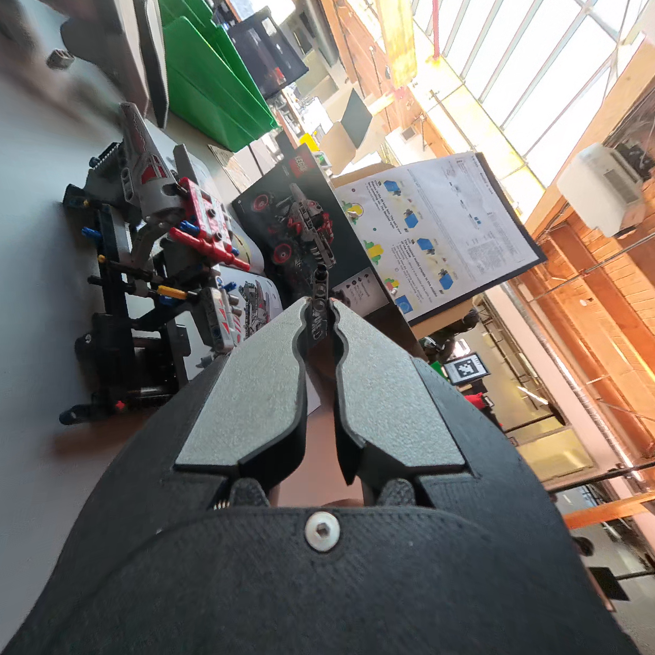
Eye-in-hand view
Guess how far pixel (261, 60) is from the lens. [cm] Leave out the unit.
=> 146.6
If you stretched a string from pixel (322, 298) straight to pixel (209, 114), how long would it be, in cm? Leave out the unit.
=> 47.8
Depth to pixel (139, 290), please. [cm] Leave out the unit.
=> 18.2
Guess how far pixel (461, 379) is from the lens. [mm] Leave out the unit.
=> 2449
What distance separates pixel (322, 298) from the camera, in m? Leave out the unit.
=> 0.149
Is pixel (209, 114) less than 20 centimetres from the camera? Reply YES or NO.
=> NO.
